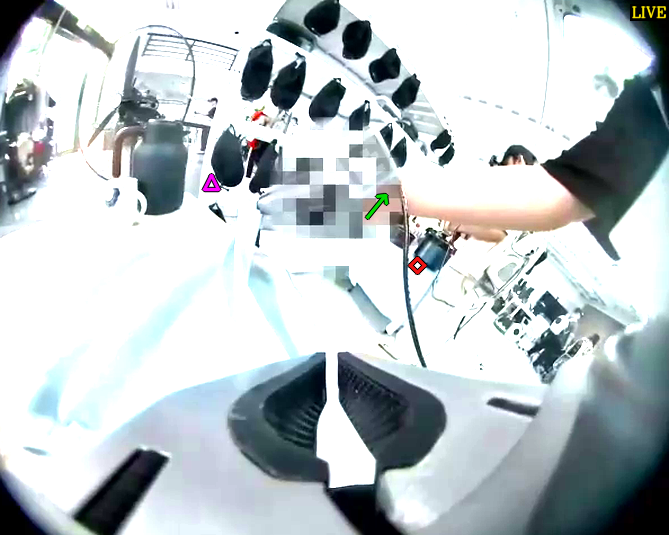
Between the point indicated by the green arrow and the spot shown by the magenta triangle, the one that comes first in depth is the point indicated by the green arrow.
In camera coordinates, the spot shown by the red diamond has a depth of 123 cm.
